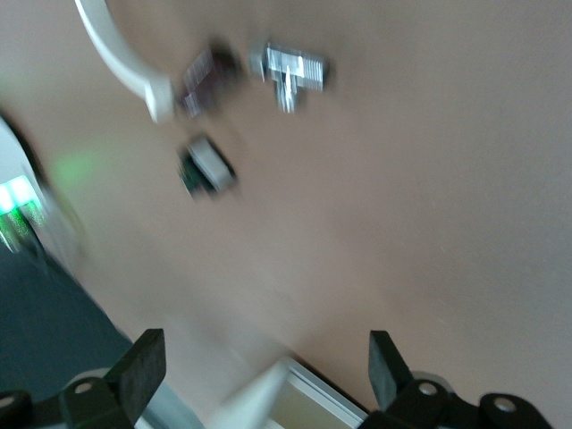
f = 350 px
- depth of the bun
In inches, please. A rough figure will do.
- I can't answer that: there isn't a bun in the photo.
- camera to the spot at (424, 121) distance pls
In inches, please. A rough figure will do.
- About 9 inches.
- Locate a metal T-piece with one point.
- (288, 71)
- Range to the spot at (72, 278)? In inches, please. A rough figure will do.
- About 27 inches.
